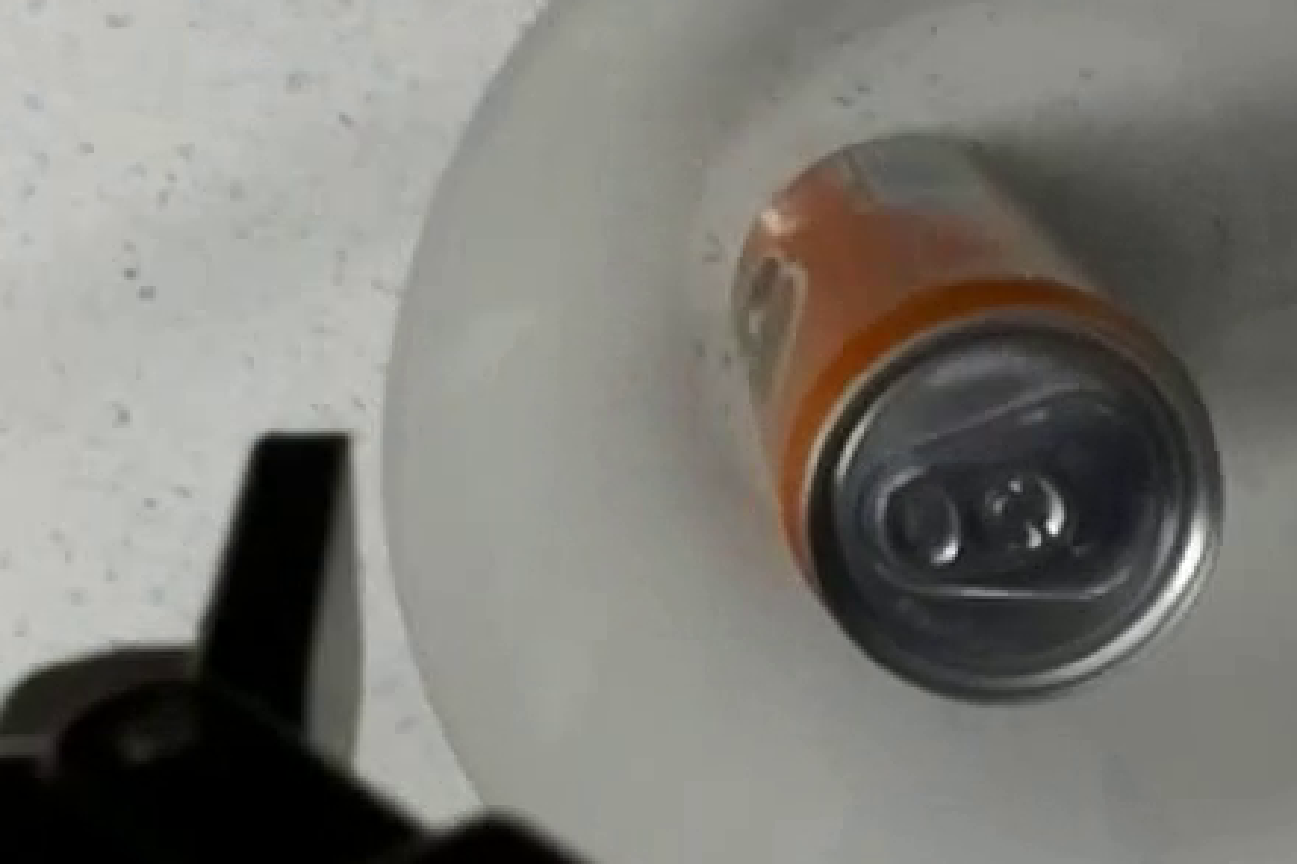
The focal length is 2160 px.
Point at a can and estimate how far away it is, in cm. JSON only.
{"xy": [991, 452], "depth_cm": 25.3}
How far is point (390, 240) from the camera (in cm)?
37.3
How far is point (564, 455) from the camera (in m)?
0.356
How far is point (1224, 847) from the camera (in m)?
0.363
